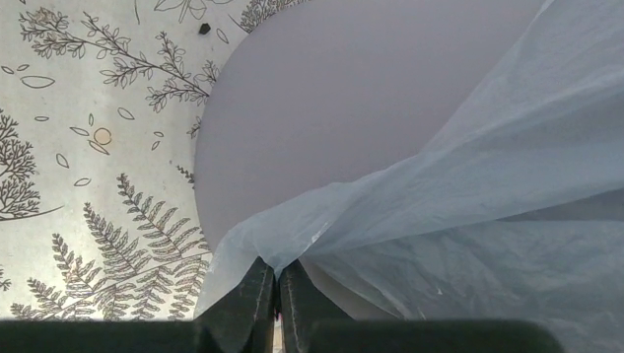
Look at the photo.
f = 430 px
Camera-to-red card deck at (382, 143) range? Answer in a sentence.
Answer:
The camera can't see the red card deck from here.
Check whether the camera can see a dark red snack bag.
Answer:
no
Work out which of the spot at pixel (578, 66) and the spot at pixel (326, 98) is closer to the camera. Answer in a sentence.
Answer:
In the depth comparison of the spot at pixel (578, 66) and the spot at pixel (326, 98), the closer one is the spot at pixel (578, 66).
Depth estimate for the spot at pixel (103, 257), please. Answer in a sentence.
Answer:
The spot at pixel (103, 257) appears at a camera distance of 19 centimeters.
